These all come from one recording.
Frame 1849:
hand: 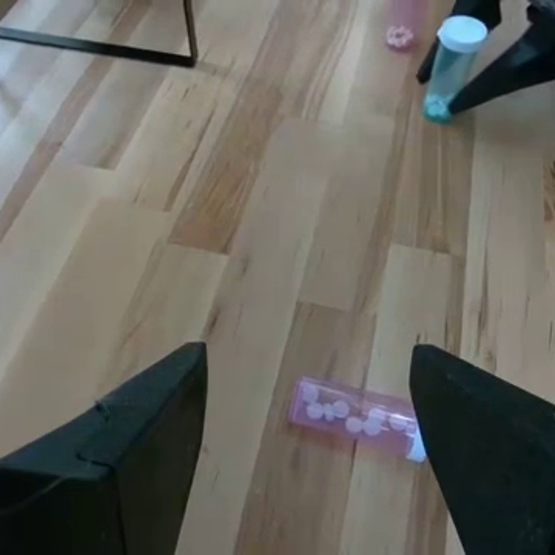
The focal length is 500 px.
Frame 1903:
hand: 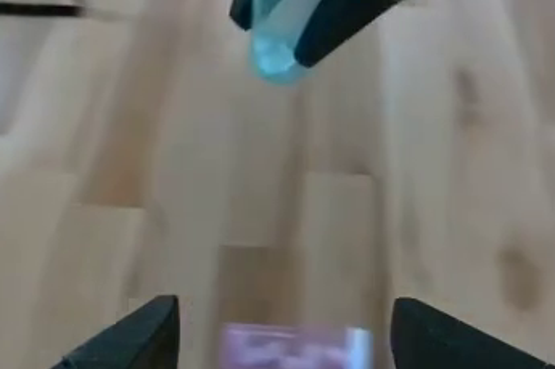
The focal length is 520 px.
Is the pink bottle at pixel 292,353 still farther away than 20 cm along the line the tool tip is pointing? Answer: no
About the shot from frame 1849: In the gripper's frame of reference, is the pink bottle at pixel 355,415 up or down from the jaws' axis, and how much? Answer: Go 9 cm down.
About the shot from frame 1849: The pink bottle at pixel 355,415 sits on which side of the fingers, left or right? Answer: It's right for the pink bottle at pixel 355,415.
